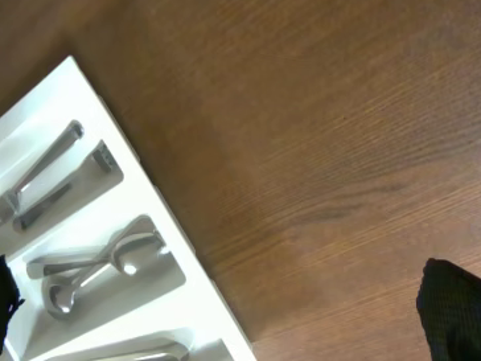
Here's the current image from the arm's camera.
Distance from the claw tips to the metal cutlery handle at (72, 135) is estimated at 14 in.
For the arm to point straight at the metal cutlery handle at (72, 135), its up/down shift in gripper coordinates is 5 in down.
